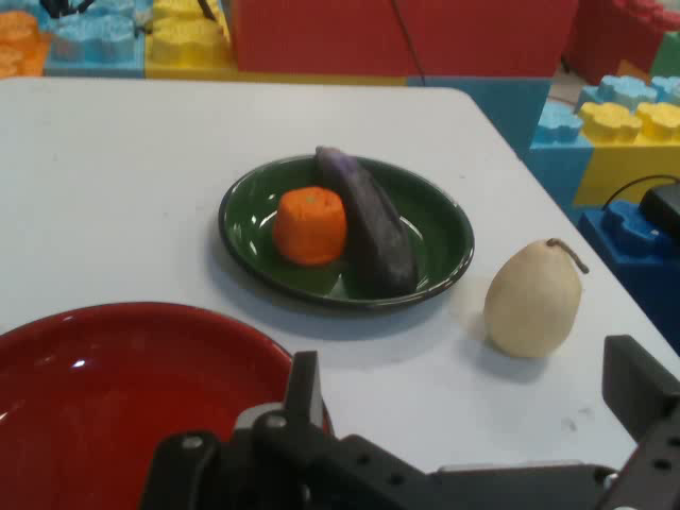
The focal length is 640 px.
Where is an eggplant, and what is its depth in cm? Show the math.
Location: (380, 254)
Edges: (347, 226), (395, 209)
Apparent span = sqrt((395 - 347)^2 + (226 - 209)^2) = 51 px
Real span: about 4.4 cm
Depth = focal length * real span / apparent span = 640 * 4.4 / 51 = 55.2 cm
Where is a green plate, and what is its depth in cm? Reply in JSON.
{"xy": [438, 223], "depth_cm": 60.5}
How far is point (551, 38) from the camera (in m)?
1.183
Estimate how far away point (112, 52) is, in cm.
104.8
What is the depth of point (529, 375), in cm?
48.7
